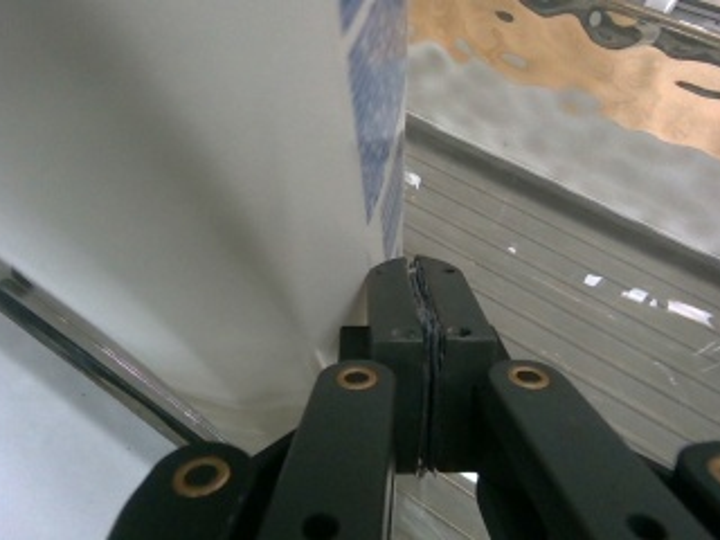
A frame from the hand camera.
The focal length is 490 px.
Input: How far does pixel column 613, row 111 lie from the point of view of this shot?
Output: The distance from the camera to pixel column 613, row 111 is 159 millimetres.
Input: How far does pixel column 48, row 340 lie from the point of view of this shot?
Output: The distance from the camera to pixel column 48, row 340 is 171 millimetres.
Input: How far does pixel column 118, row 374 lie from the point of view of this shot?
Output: The distance from the camera to pixel column 118, row 374 is 164 millimetres.
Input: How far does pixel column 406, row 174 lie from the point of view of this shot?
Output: The distance from the camera to pixel column 406, row 174 is 199 millimetres.
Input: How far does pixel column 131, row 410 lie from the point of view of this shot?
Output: The distance from the camera to pixel column 131, row 410 is 158 millimetres.
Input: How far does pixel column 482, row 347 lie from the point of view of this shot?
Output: The distance from the camera to pixel column 482, row 347 is 79 millimetres.
